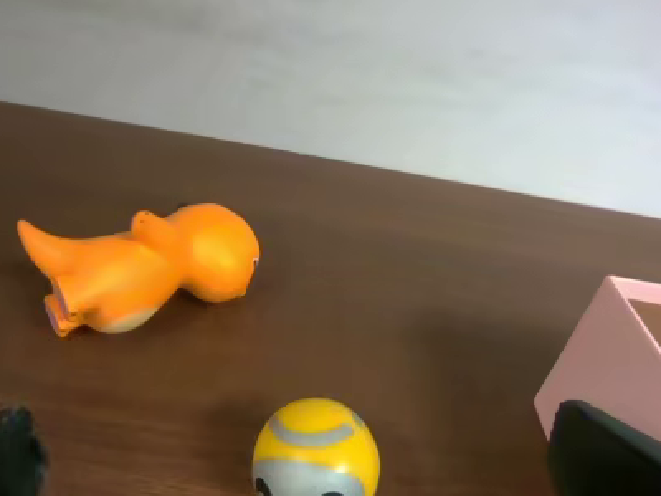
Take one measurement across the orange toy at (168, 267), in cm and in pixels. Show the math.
Actual span ~ 13.0 cm
Edge pixels: (48, 278), (259, 259)
Apparent span = sqrt((259 - 48)**2 + (278 - 259)**2) = 212 px
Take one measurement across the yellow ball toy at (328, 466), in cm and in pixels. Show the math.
Actual span ~ 5.7 cm
Edge pixels: (253, 466), (379, 466)
Apparent span = 379 - 253 = 126 px
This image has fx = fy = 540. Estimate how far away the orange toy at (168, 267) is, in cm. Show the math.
Distance from the camera = focal length * actual span / apparent span = 540 * 13.0 / 212 = 33.1 cm
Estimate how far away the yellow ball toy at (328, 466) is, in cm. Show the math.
Distance from the camera = focal length * actual span / apparent span = 540 * 5.7 / 126 = 24.4 cm
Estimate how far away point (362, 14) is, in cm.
54.9
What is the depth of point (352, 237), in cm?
48.4
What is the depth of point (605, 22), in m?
0.532
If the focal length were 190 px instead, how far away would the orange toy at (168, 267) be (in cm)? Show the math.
Distance from the camera = focal length * actual span / apparent span = 190 * 13.0 / 212 = 11.7 cm
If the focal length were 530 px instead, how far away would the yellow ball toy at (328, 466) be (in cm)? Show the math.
Distance from the camera = focal length * actual span / apparent span = 530 * 5.7 / 126 = 24.0 cm
